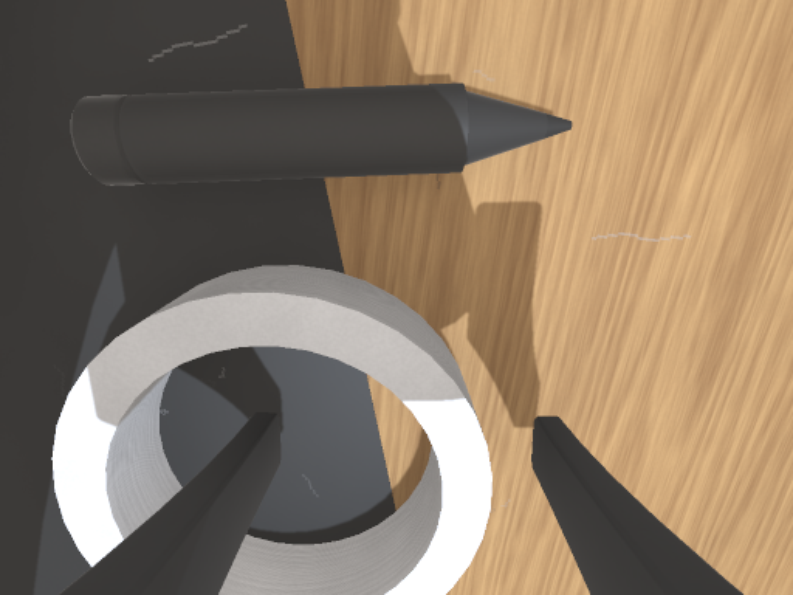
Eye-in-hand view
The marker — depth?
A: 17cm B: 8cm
B
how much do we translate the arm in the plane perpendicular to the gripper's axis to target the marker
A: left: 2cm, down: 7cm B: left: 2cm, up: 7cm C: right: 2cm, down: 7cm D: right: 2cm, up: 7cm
B
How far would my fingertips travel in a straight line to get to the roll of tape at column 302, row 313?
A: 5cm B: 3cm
A
